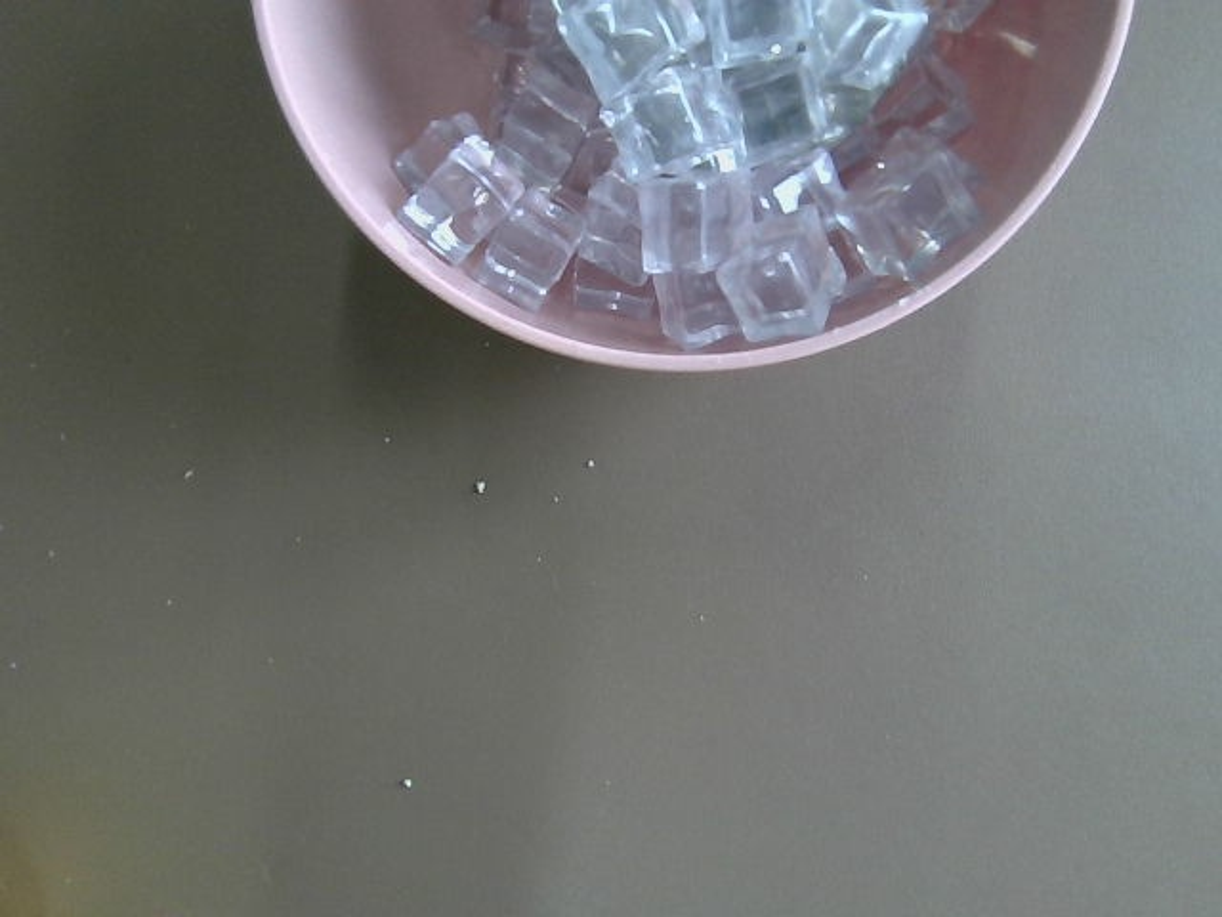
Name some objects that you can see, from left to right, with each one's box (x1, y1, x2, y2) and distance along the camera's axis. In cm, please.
- pink bowl: [254, 0, 1134, 371]; 23.0 cm
- clear plastic cube: [393, 113, 479, 193]; 24.1 cm
- clear plastic cube: [395, 138, 523, 264]; 22.9 cm
- clear plastic cube: [474, 189, 582, 311]; 23.5 cm
- clear plastic cube: [496, 63, 598, 187]; 23.9 cm
- clear plastic cube: [556, 0, 705, 101]; 20.8 cm
- clear plastic cube: [563, 124, 619, 195]; 23.9 cm
- clear plastic cube: [573, 256, 657, 319]; 25.4 cm
- clear plastic cube: [579, 170, 647, 287]; 23.7 cm
- clear plastic cube: [601, 67, 745, 181]; 21.2 cm
- clear plastic cube: [638, 170, 752, 273]; 21.6 cm
- clear plastic cube: [653, 271, 741, 350]; 22.7 cm
- clear plastic cube: [716, 206, 846, 342]; 20.7 cm
- clear plastic cube: [724, 53, 838, 166]; 21.8 cm
- clear plastic cube: [752, 147, 846, 224]; 21.9 cm
- clear plastic cube: [813, 0, 928, 115]; 20.3 cm
- clear plastic cube: [840, 130, 980, 281]; 21.5 cm

